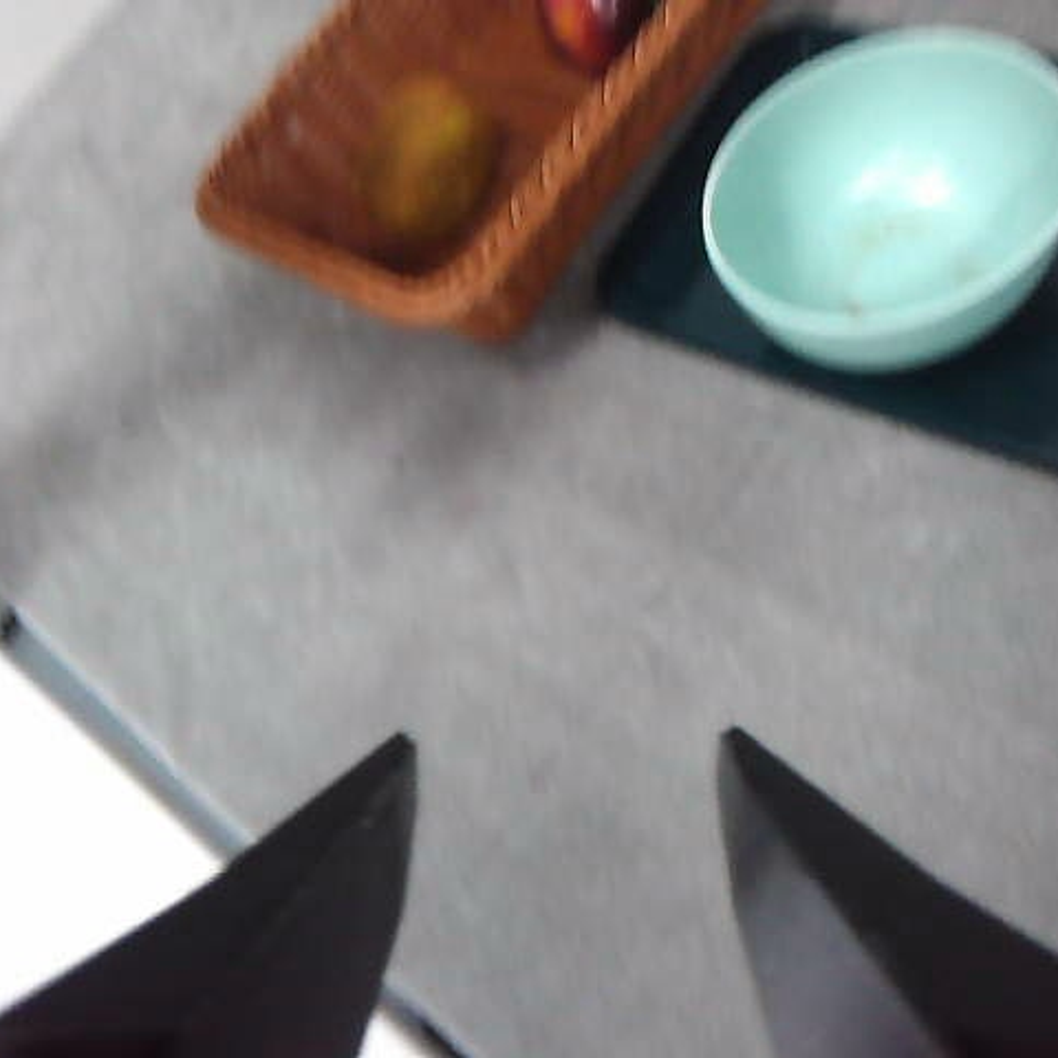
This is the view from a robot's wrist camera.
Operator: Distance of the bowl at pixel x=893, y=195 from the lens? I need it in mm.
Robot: About 385 mm from the camera.
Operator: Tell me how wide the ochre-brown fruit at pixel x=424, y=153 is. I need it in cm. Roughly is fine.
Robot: About 5 cm, judging by the image.
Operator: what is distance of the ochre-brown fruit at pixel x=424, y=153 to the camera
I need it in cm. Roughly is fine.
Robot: I'd estimate 43 cm.
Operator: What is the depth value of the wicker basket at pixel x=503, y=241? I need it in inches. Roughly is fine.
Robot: Its depth is about 15 in.
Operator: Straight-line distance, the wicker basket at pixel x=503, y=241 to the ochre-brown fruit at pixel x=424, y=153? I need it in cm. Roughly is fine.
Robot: It comes to 9 cm.
